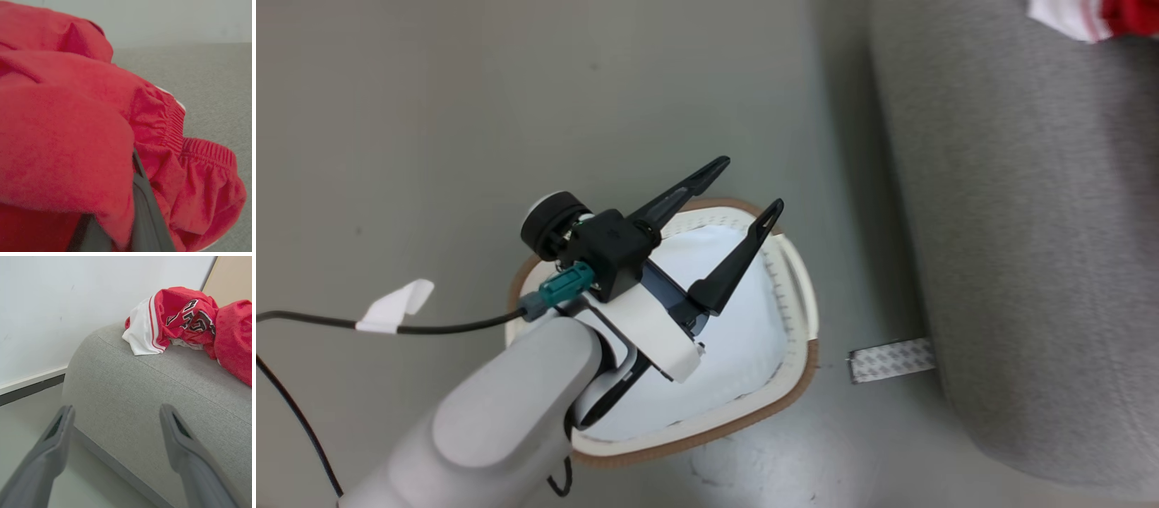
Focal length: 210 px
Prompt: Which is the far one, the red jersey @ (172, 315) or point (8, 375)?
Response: Point (8, 375)

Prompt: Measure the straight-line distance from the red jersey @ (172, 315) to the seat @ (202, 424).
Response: Roughly 211 millimeters

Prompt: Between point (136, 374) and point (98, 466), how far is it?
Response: Roughly 301 millimeters

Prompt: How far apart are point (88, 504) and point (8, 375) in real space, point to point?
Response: Roughly 416 millimeters

